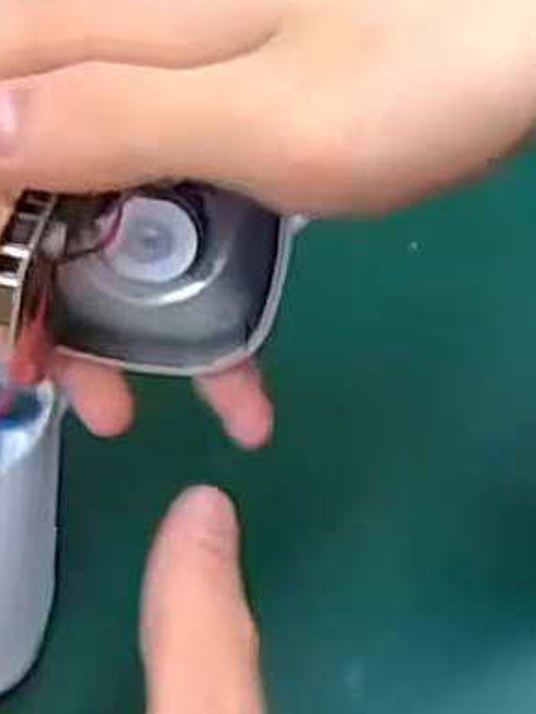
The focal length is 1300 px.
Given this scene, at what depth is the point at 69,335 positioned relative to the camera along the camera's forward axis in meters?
0.273

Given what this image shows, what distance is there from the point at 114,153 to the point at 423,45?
57mm

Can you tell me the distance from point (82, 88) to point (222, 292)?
69 millimetres

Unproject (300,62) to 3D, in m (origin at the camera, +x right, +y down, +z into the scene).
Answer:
(0.006, -0.050, 0.216)

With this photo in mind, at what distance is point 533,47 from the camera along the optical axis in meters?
0.227

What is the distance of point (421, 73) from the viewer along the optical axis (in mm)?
220

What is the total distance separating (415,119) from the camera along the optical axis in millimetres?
221

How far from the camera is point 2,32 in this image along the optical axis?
227 mm

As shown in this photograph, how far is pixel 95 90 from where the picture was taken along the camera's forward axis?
0.697 ft

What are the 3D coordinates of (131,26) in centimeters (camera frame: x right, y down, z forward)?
(-2.4, -5.8, 22.2)

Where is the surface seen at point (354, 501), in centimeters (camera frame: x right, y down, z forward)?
(2.3, 3.8, 36.1)

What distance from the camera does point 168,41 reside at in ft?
0.720

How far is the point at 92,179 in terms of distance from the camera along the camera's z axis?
0.213 metres

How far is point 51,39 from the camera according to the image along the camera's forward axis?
0.733 ft

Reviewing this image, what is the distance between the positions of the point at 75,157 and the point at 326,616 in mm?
174
